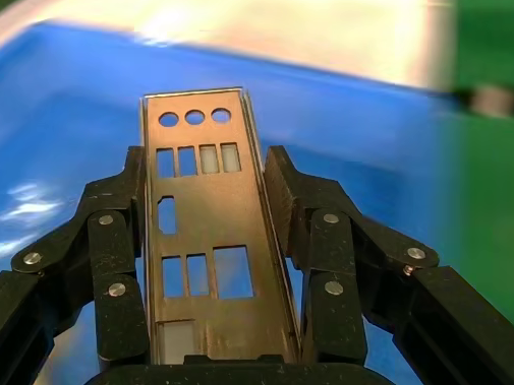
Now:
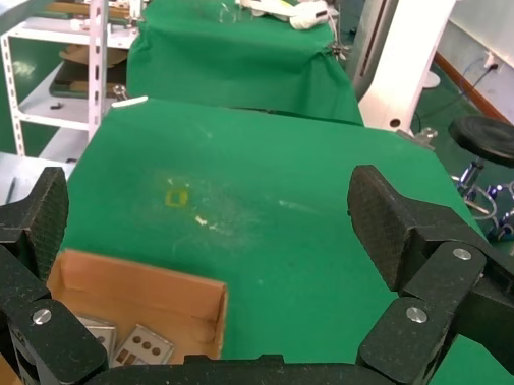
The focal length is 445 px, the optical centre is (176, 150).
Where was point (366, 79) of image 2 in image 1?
out of view
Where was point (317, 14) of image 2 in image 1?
out of view
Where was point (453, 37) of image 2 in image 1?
out of view
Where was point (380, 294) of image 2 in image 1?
out of view
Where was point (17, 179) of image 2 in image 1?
hidden
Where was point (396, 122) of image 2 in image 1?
out of view
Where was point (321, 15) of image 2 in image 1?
out of view
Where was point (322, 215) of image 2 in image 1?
out of view
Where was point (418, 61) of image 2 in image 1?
out of view
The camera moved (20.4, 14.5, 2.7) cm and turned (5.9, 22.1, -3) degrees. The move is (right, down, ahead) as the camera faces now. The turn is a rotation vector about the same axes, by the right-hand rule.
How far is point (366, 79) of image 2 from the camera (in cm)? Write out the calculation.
In image 1: out of view, so can't triangulate
Depth by eye ≈ 196.9 cm
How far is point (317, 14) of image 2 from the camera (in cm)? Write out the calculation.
In image 1: out of view, so can't triangulate
Depth by eye ≈ 147.0 cm
